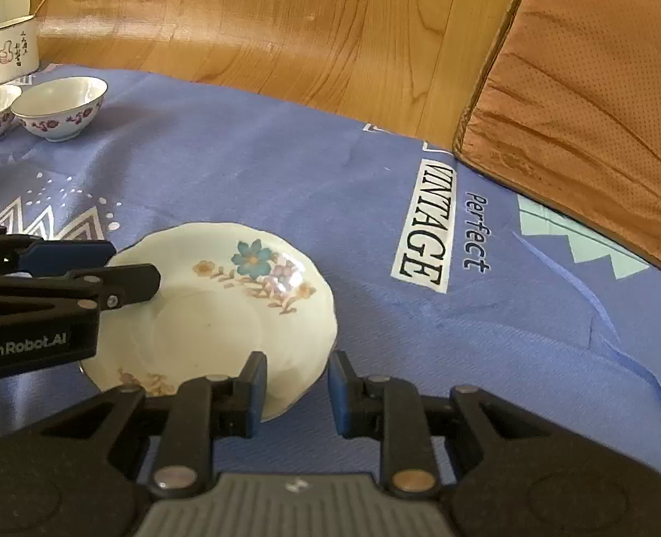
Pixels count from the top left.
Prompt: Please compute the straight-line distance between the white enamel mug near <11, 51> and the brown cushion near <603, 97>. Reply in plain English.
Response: About 0.729 m.

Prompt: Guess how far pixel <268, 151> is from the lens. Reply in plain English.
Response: Around 0.311 m.

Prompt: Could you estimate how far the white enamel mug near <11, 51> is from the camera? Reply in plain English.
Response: Somewhere near 0.357 m.

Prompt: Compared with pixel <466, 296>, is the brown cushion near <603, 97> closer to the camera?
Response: no

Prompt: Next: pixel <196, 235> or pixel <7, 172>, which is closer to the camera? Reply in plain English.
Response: Pretty sure it's pixel <196, 235>.

